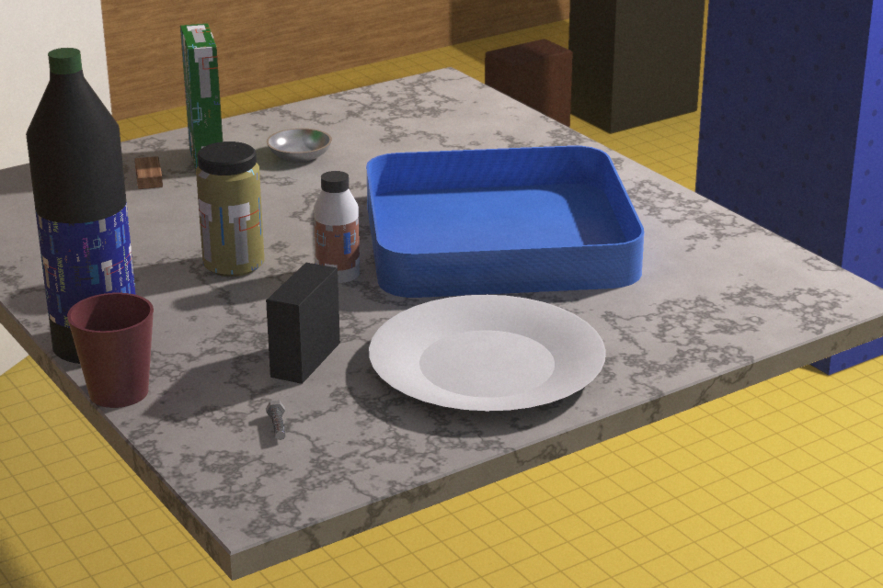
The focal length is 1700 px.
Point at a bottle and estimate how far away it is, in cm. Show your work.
Pixel: (337, 226)
Edge pixels: (315, 227), (358, 226)
Apparent size = √((358 - 315)² + (227 - 226)²) = 43 px
Actual size ≈ 4.6 cm
Depth = focal length × actual size / apparent size = 1700 × 4.6 / 43 = 181.9 cm
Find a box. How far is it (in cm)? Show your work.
Pixel: (303, 322)
Edge pixels: (301, 267), (305, 380)
Apparent size = √((305 - 301)² + (380 - 267)²) = 113 px
Actual size ≈ 11.4 cm
Depth = focal length × actual size / apparent size = 1700 × 11.4 / 113 = 171.5 cm
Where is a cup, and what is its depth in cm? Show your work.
Pixel: (116, 351)
Edge pixels: (110, 293), (110, 407)
Apparent size = 407 - 293 = 114 px
Actual size ≈ 11.1 cm
Depth = focal length × actual size / apparent size = 1700 × 11.1 / 114 = 165.5 cm
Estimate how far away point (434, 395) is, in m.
1.61
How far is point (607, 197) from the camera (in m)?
2.04
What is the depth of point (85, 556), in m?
2.69
